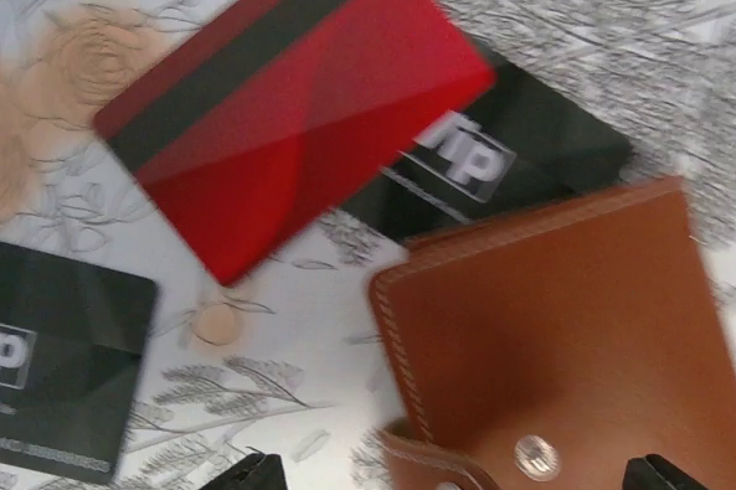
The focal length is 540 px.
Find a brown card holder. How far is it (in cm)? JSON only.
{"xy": [545, 308], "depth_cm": 12.3}
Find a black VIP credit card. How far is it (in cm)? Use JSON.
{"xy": [34, 318], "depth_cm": 13.1}
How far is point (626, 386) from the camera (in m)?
0.125
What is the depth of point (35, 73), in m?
0.129
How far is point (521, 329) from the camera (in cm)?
12.3
